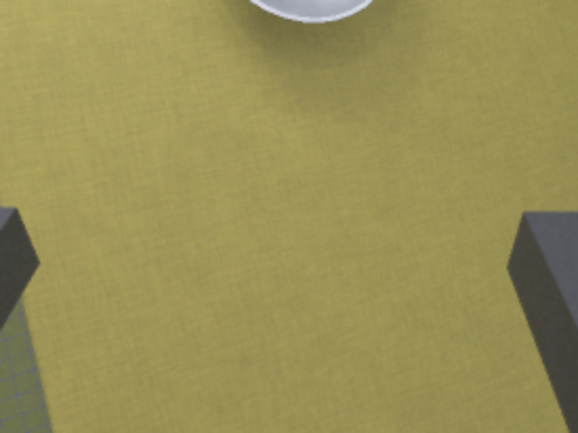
Where along the depth axis is the spot at pixel <99, 211>, counting from the camera? Report lengths in centimetres. Answer: 33.2 cm
Where along the depth axis is the spot at pixel <87, 198>, counting from the camera? Report lengths in centimetres. Answer: 33.0 cm
Where along the depth axis is the spot at pixel <162, 55>, counting from the camera? Report lengths in centimetres. Answer: 33.5 cm
Where along the depth axis is the spot at pixel <137, 99>, counting from the camera? Report lengths in centimetres. Answer: 33.3 cm
Where along the depth axis is the spot at pixel <408, 85>, counting from the camera? Report lengths in centimetres. Answer: 38.2 cm
Where along the depth axis is the spot at pixel <343, 345>, counting from the camera? Report lengths in centimetres. Answer: 38.0 cm
Let me check the distance from the spot at pixel <87, 198> to the spot at pixel <45, 179>. Report lengths in centimetres. Answer: 2.7 cm
